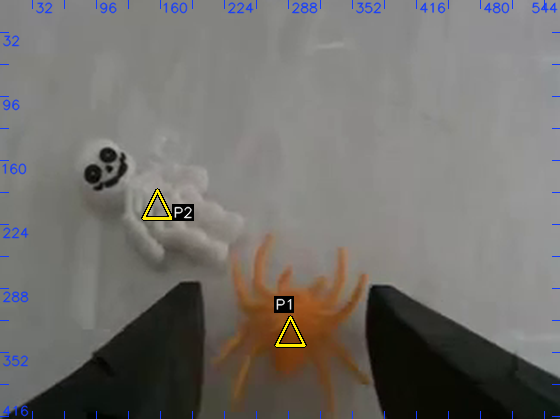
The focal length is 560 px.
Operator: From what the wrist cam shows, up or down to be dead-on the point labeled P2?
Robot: up
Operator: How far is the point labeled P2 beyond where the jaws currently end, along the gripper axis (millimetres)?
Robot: about 10 millimetres
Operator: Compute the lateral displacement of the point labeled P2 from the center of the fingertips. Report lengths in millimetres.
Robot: left 28 millimetres
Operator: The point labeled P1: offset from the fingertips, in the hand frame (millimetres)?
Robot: left 1 millimetre, down 2 millimetres and back 1 millimetre
